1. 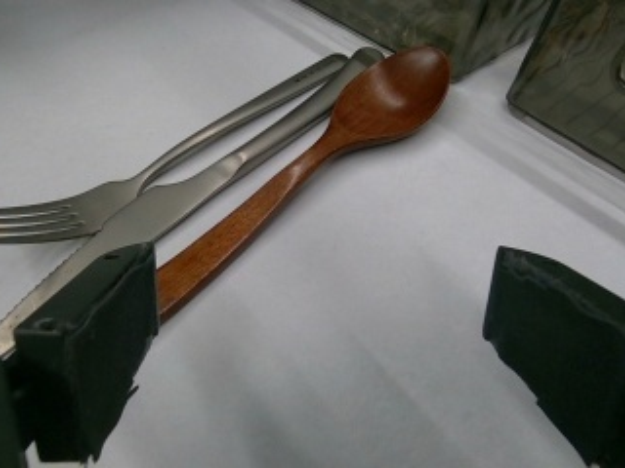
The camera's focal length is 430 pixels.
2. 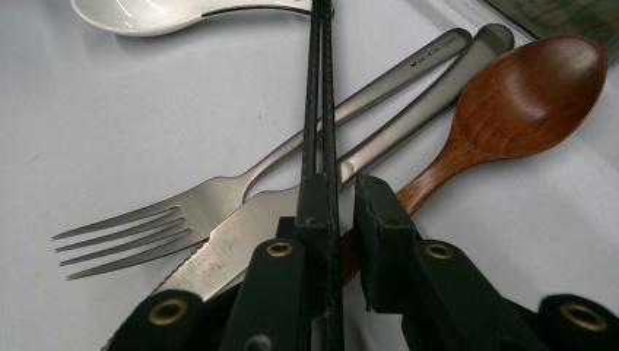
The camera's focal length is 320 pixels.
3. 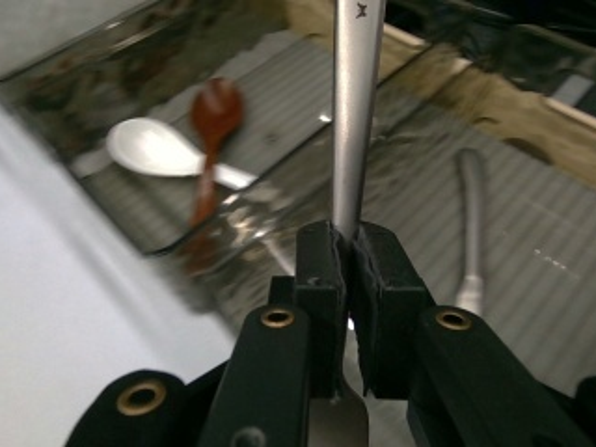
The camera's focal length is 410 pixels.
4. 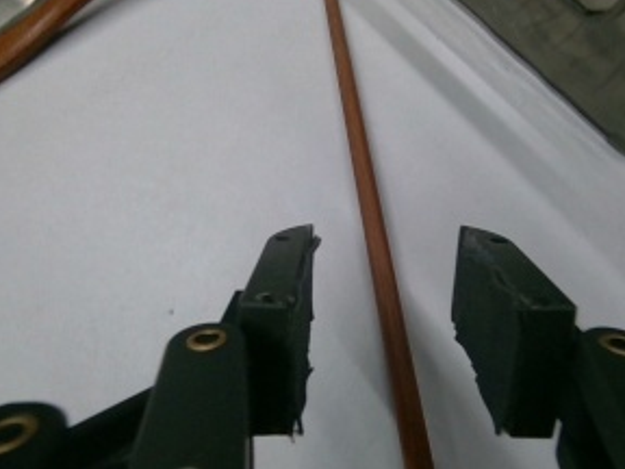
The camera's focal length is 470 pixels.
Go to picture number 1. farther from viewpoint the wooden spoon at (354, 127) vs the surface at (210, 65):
surface at (210, 65)
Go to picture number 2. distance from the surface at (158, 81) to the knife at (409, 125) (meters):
0.127
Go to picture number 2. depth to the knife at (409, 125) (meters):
0.131
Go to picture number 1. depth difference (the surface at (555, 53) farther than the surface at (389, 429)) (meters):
0.059
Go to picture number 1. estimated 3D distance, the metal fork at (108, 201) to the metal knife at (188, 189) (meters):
0.032
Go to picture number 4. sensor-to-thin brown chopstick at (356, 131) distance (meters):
0.149
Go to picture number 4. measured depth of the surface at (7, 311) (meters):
0.142
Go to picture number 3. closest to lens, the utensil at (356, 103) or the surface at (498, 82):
utensil at (356, 103)
